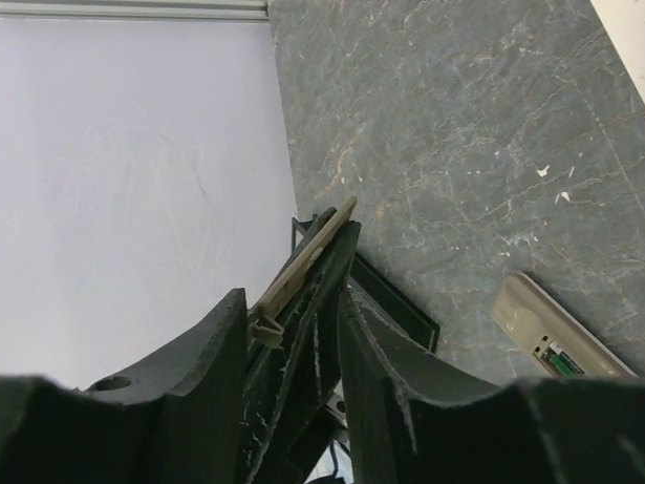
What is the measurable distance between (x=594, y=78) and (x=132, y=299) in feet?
2.319

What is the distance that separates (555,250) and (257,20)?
708 mm

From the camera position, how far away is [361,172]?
580 mm

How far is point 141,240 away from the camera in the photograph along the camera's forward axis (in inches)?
29.96

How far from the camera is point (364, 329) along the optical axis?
0.105m

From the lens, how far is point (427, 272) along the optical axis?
0.490m

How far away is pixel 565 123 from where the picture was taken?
12.68 inches

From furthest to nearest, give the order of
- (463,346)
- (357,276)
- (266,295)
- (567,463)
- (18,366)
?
(18,366)
(357,276)
(463,346)
(266,295)
(567,463)

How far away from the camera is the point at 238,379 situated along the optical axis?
0.334ft

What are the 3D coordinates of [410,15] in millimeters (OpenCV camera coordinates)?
(86, -223, 450)

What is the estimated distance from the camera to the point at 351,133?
0.587m

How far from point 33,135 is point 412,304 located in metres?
0.632

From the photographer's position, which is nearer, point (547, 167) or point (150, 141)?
point (547, 167)

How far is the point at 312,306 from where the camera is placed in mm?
164

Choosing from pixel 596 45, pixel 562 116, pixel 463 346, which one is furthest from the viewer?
pixel 463 346

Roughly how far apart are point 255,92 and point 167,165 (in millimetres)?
215

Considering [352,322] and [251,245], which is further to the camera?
[251,245]

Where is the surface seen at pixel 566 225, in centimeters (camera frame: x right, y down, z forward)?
(17.5, -1.2, 33.4)

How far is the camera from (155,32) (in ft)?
2.514

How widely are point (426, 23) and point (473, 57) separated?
0.243 ft

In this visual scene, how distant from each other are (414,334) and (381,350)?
399 millimetres

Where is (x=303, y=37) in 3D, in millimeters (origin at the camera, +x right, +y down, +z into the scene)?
(-29, -303, 670)

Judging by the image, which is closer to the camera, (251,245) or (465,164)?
(465,164)
